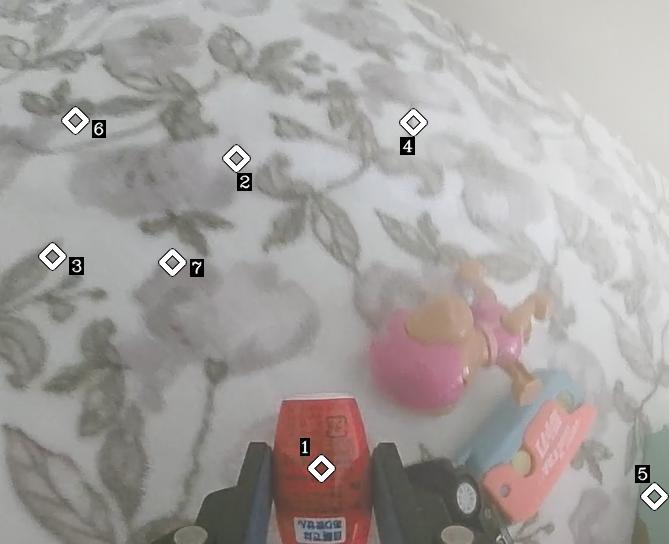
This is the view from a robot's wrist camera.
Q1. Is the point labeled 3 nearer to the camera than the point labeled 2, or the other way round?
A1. point labeled 3

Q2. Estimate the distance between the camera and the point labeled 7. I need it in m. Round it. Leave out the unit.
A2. 0.16

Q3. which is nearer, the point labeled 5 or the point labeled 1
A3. point labeled 1

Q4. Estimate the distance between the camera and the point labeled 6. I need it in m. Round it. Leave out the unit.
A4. 0.18

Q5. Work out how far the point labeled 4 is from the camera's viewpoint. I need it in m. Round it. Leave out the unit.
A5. 0.23

